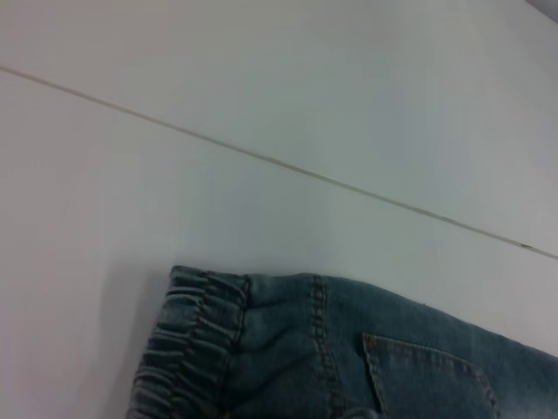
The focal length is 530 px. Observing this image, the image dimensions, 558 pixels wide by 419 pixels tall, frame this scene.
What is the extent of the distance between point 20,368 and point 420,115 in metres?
0.419

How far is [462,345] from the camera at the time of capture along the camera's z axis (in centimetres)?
37.7

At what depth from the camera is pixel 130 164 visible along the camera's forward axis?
0.990 feet

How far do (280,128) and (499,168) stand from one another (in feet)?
0.929

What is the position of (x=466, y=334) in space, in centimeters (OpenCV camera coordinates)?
(14.0, 8.8, 38.6)

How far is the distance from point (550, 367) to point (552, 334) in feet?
0.147

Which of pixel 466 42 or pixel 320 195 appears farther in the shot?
pixel 466 42

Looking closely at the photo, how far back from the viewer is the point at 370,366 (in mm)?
321

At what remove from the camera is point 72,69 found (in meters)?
0.313

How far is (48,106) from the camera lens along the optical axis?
0.956 feet

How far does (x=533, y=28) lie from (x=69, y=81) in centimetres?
83.8

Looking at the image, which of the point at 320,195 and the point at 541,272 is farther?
the point at 541,272

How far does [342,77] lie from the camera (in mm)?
475

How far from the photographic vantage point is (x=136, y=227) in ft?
0.933

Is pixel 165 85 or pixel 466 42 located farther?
pixel 466 42

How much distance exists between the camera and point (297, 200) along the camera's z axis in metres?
0.364

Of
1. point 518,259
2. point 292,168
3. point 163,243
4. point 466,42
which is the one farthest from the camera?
point 466,42

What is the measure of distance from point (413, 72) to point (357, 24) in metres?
0.077

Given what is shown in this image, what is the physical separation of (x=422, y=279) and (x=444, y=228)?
69 millimetres

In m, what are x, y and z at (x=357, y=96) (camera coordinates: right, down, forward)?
(0.075, -0.103, 0.474)

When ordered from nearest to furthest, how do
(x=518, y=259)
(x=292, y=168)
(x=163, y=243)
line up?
(x=163, y=243)
(x=292, y=168)
(x=518, y=259)

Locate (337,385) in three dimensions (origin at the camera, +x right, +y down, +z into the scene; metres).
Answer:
(0.036, 0.096, 0.295)

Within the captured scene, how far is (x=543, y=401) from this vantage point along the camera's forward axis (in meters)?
0.398
